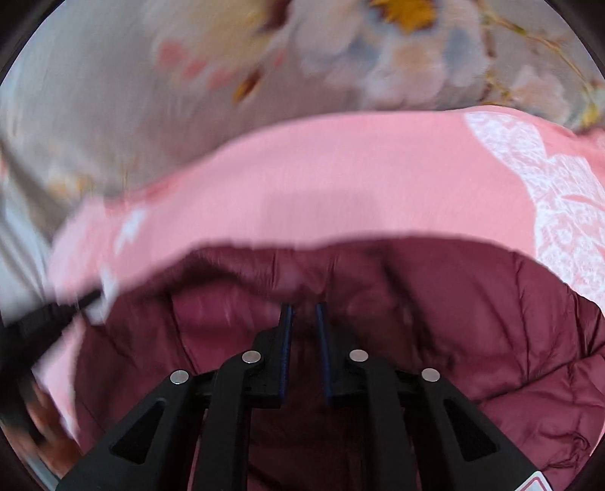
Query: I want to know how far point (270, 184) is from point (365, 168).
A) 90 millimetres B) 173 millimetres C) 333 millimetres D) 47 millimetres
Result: A) 90 millimetres
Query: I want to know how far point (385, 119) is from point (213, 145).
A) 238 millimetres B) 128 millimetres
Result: A) 238 millimetres
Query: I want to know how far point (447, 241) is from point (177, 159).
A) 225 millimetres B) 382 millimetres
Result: B) 382 millimetres
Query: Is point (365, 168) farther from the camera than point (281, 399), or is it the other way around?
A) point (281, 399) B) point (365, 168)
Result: B) point (365, 168)
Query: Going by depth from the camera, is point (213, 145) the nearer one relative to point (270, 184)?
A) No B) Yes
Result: A) No
